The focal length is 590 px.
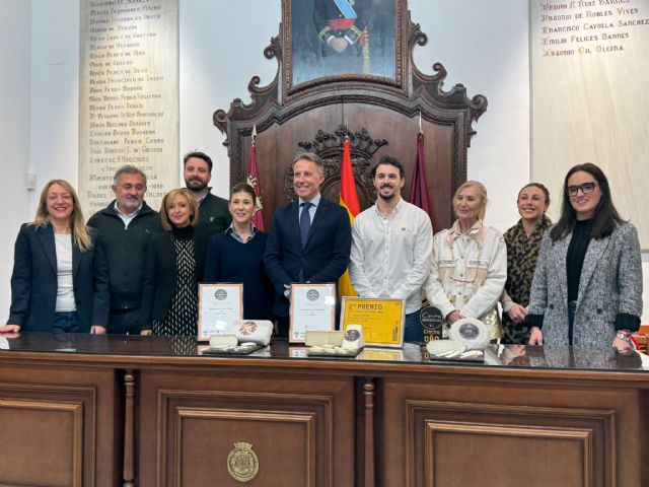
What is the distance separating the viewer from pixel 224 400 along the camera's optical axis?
1.96m

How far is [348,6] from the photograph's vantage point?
181 inches

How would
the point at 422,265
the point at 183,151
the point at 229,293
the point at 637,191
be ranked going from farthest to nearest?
the point at 183,151
the point at 637,191
the point at 422,265
the point at 229,293

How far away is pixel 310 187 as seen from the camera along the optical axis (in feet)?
9.72

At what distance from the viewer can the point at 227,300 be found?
7.47 ft

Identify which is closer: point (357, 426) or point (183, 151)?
point (357, 426)

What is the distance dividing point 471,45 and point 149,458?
12.0 feet

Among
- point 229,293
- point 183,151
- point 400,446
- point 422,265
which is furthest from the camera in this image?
point 183,151

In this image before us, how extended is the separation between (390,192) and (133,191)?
1.41 m

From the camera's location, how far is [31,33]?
5.25m

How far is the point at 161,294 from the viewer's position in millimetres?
2961

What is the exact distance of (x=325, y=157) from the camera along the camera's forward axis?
464cm

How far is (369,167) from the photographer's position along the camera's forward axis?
455 cm

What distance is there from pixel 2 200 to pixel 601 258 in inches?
184

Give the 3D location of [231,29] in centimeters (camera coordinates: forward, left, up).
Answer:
(482, 76, 176)

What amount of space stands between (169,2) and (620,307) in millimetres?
4293

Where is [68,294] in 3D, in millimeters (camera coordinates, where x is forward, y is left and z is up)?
(2848, 1245, -249)

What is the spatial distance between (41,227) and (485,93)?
10.3ft

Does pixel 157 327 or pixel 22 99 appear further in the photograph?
pixel 22 99

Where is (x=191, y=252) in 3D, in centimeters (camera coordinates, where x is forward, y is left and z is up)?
(305, 69, -4)

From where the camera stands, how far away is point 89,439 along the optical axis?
6.67 ft

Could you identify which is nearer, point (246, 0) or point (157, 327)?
point (157, 327)

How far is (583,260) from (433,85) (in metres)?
2.38
